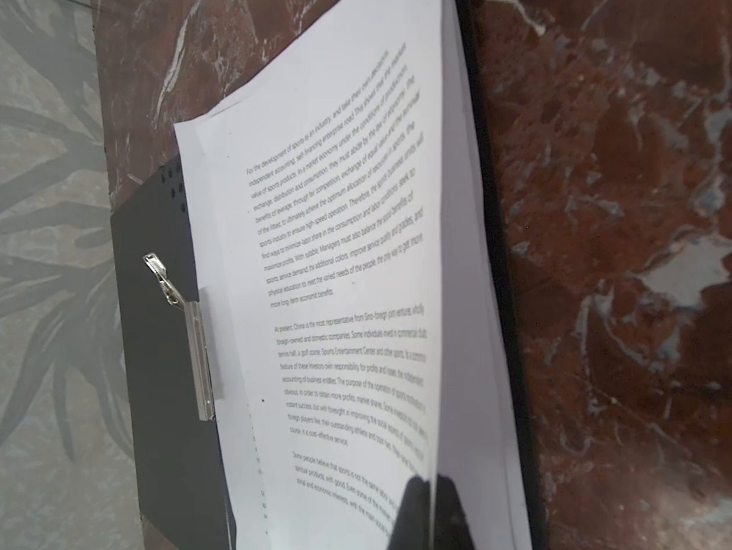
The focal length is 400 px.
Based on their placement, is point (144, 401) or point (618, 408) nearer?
point (618, 408)

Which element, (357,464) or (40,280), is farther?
(40,280)

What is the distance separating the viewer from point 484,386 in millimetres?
131

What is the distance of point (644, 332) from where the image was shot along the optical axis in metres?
0.098

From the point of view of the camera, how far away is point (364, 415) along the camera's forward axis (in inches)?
7.00

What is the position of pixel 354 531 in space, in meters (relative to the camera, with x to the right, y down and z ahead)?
(-0.004, 0.112, 0.190)

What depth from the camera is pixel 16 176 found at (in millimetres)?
526

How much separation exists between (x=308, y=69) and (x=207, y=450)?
0.904 ft

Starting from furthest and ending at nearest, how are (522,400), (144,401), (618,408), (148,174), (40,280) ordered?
(40,280), (144,401), (148,174), (522,400), (618,408)

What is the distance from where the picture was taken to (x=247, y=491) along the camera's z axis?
10.61 inches

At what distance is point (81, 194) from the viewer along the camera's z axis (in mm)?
562

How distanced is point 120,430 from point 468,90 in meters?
0.613

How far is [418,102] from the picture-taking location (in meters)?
0.143

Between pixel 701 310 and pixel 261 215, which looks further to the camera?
pixel 261 215

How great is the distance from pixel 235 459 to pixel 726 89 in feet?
0.985

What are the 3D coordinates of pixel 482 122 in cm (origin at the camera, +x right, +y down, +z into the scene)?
(4.1, -4.9, 13.1)

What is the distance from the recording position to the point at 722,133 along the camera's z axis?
83 millimetres

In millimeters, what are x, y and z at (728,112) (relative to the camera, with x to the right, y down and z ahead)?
(86, -36, 82)

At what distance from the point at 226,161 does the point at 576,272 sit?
21.9 cm

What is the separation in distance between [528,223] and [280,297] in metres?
0.144

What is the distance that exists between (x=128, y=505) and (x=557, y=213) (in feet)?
2.150

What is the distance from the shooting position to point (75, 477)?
0.544m

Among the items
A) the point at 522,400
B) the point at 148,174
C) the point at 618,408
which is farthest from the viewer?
the point at 148,174
